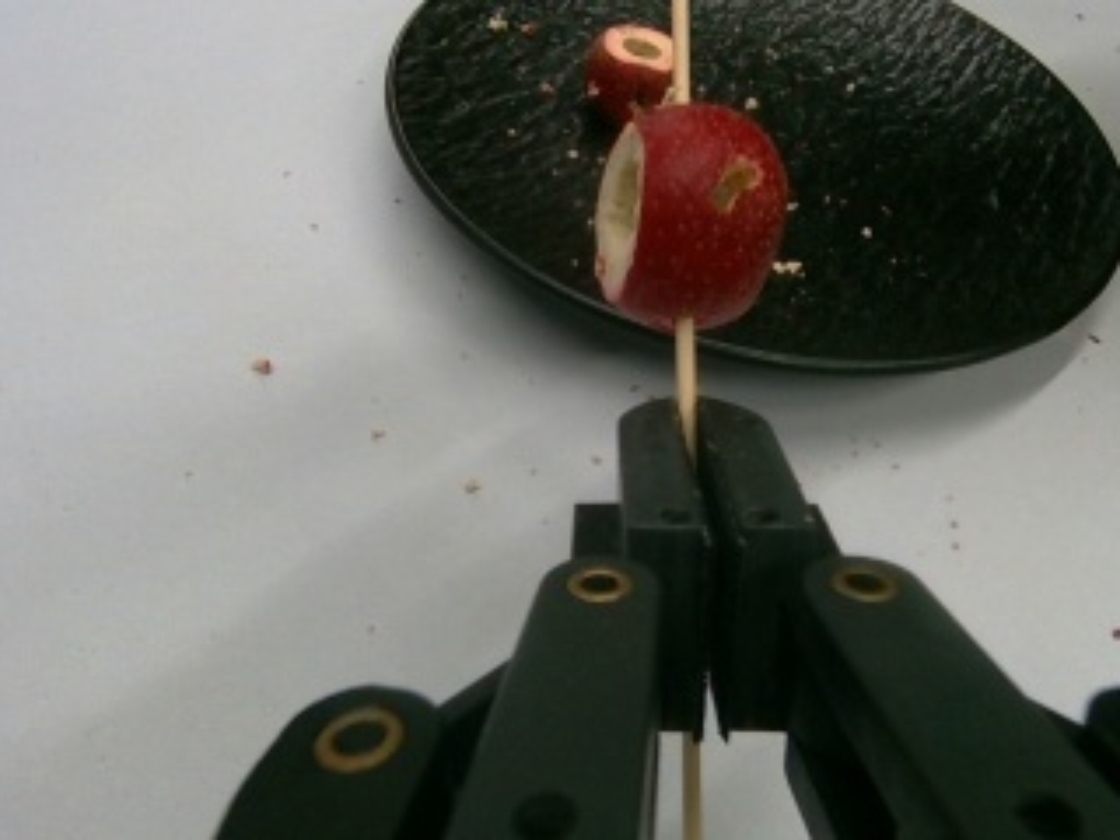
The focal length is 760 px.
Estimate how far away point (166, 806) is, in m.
0.118
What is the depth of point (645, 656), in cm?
6.0
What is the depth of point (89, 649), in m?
0.130
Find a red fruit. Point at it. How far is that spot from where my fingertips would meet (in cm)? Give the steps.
Where the fingertips would meet: at (674, 470), depth ≈ 11.4 cm
Red fruit: at (694, 190), depth ≈ 8.3 cm
Ahead = object depth - fingertip depth = 8.3 - 11.4 = -3.1 cm
Right of the fingertips ≈ 0.0 cm
Down from the fingertips ≈ -3.3 cm
Distance = sqrt(ahead^2 + right^2 + down^2) = sqrt((-3.1)^2 + 0.0^2 + (-3.3)^2) = 4.5 cm
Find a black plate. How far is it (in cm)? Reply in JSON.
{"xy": [960, 215], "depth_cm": 21.1}
